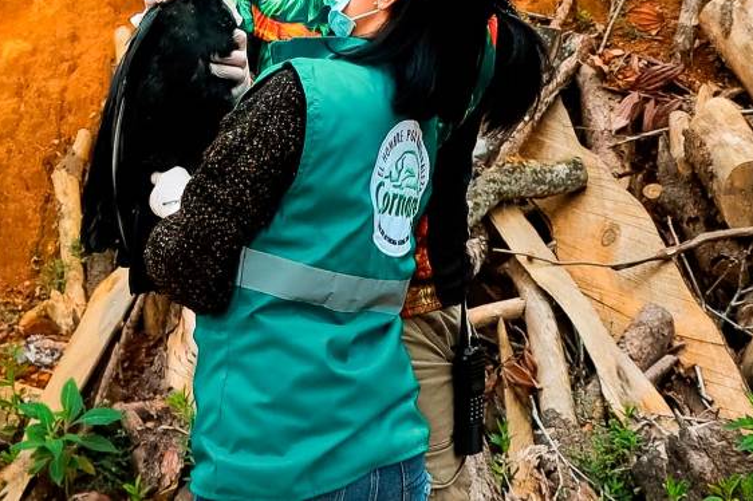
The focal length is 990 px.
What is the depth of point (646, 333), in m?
4.160
